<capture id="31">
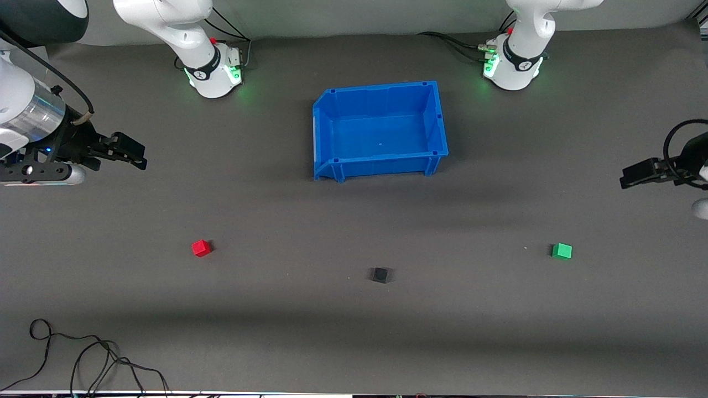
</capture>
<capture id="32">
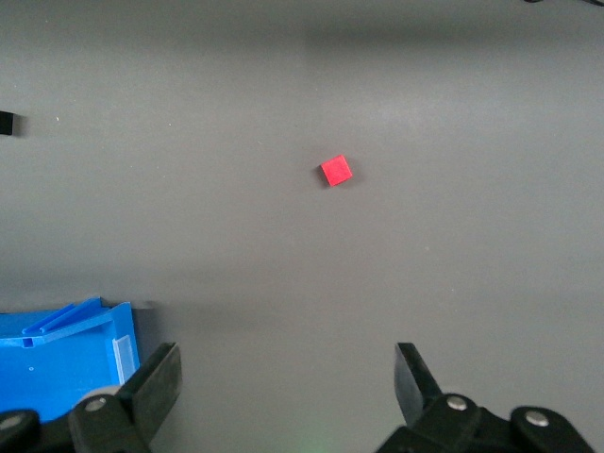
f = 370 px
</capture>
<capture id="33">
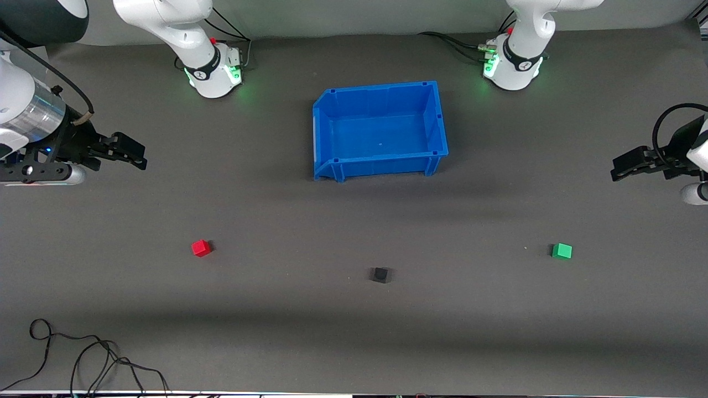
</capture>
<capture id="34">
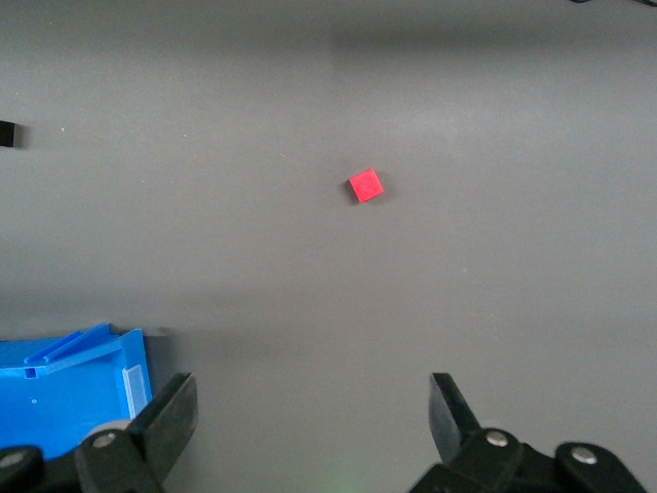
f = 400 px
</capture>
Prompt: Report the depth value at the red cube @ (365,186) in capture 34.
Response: 542 mm

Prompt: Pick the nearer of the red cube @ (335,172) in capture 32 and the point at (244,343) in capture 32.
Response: the red cube @ (335,172) in capture 32

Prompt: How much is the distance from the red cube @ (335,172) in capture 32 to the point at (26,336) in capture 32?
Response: 476 mm

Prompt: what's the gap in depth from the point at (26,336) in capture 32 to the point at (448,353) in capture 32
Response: 149 mm

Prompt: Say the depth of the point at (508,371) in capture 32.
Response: 633 mm

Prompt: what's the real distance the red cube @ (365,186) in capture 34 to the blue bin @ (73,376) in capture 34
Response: 549 mm

